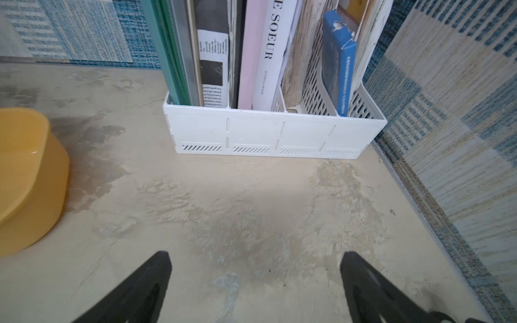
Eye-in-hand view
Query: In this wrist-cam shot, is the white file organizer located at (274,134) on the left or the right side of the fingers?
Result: Right.
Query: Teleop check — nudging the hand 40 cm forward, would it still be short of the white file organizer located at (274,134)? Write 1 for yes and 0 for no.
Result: 0
